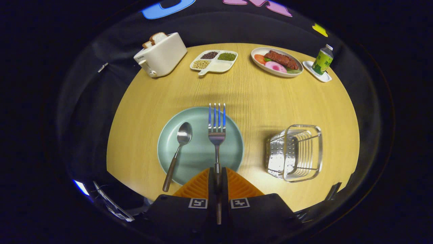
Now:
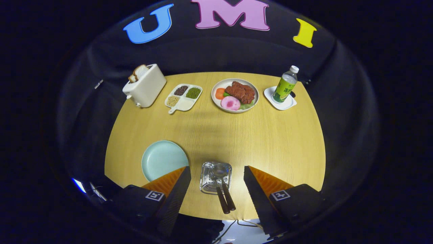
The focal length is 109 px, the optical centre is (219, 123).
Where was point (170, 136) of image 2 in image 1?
[203, 102]
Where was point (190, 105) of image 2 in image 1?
[226, 67]
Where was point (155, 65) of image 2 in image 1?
[175, 33]
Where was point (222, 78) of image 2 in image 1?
[255, 47]
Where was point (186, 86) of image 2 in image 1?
[216, 52]
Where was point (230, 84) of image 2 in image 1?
[267, 52]
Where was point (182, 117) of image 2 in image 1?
[218, 79]
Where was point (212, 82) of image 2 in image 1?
[245, 49]
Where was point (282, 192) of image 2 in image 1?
on the gripper
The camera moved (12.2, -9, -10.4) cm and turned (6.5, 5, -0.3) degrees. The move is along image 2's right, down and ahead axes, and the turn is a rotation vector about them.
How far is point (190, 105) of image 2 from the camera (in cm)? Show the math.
Same point in image 1: (226, 67)
Lens distortion: too large to triangulate
Depth ≈ 45.2 cm
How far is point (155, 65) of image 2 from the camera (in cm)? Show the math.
Same point in image 1: (175, 33)
Lens distortion: too large to triangulate
Depth ≈ 41.6 cm
